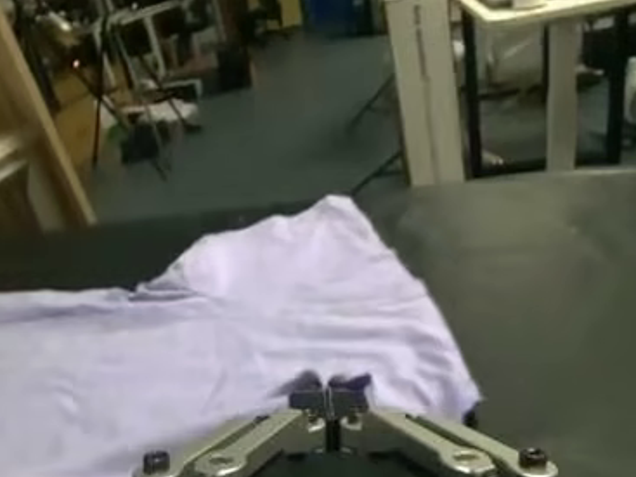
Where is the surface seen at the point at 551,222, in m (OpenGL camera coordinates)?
(0.174, 0.011, -0.432)

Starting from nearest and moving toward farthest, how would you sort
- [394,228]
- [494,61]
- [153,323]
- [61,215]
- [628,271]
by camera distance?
[628,271] → [153,323] → [394,228] → [61,215] → [494,61]

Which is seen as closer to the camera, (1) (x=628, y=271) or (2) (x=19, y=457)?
(2) (x=19, y=457)

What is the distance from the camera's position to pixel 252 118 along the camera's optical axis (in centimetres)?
415.0

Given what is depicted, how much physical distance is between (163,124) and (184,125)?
7.79 inches

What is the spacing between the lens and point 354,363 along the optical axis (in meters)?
0.328

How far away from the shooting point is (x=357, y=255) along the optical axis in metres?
0.441

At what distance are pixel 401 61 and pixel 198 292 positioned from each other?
2.825 ft

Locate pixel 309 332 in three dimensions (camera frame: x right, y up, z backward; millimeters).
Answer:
(-6, -61, -367)

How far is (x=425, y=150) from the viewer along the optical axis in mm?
1231

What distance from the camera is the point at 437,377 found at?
0.985 ft

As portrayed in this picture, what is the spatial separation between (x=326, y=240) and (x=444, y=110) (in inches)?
31.66

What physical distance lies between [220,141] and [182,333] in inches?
139.66

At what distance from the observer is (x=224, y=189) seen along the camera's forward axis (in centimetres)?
300.9

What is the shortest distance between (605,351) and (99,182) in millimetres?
3582

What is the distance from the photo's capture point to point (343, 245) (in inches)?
18.00

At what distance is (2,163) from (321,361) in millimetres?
1040

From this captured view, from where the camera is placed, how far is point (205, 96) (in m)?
5.121

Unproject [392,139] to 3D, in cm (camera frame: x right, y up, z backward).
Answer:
(40.3, 53.7, -316.2)

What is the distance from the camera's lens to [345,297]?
0.394m

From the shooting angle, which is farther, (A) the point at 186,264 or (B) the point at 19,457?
(A) the point at 186,264

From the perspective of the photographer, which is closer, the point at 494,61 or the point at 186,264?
the point at 186,264

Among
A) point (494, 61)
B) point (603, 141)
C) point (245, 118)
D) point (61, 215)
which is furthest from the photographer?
point (245, 118)
